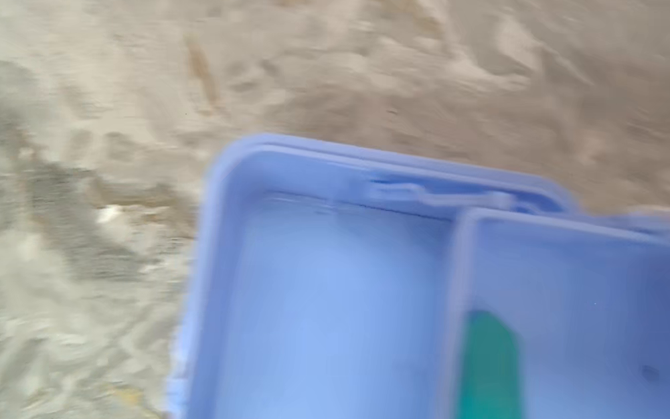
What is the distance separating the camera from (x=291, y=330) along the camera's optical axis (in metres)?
0.240

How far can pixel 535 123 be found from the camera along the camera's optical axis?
27.6 cm

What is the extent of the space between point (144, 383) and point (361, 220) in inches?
5.81

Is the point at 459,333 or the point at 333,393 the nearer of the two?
the point at 459,333

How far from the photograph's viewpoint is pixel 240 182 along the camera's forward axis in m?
0.198

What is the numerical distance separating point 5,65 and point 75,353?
0.557ft

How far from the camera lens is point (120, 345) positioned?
23.5cm

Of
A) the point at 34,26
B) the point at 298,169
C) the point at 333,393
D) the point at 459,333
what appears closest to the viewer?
the point at 459,333

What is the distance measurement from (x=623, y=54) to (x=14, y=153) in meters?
0.360

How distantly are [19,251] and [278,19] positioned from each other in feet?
0.655

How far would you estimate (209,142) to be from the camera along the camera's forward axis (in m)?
0.257

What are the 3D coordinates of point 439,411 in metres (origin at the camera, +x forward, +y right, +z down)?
(0.155, 0.034, 0.065)

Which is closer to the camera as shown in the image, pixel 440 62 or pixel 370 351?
pixel 370 351

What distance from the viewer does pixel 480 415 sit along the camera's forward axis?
16.2 cm

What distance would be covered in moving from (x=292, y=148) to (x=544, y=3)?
194 mm

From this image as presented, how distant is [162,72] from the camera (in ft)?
0.859

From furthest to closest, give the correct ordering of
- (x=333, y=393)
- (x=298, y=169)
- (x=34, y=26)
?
1. (x=34, y=26)
2. (x=333, y=393)
3. (x=298, y=169)

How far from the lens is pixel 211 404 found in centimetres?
22.6

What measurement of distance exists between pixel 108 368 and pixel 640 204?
308 mm

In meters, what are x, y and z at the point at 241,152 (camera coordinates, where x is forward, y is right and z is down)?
(0.182, -0.040, -0.021)

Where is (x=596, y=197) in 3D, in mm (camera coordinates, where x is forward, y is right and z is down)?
(272, 142, -5)

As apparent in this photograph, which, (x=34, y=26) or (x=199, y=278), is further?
(x=34, y=26)

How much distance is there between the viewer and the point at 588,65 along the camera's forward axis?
0.932 feet
